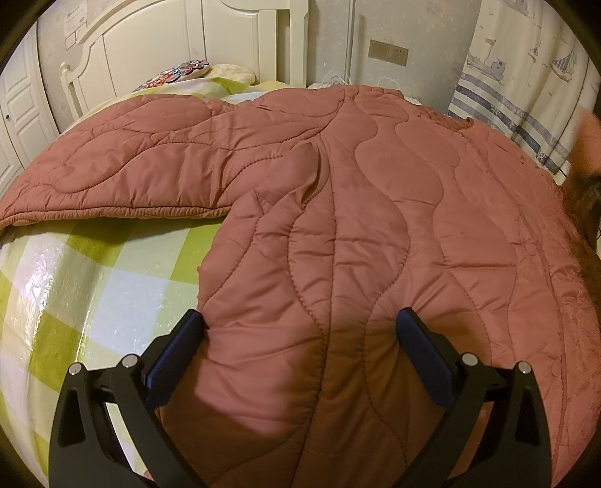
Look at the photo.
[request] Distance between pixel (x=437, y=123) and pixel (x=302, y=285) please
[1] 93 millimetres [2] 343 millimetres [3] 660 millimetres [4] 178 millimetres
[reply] 2
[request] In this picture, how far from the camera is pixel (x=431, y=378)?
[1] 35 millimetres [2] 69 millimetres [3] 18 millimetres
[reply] 2
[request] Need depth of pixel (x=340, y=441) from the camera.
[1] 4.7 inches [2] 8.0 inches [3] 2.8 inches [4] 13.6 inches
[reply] 3
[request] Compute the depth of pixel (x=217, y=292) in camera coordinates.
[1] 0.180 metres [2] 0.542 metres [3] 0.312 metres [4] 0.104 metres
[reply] 4
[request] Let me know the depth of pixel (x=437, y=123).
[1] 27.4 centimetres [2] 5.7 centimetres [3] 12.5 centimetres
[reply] 1
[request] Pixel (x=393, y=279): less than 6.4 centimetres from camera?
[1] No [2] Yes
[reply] 1
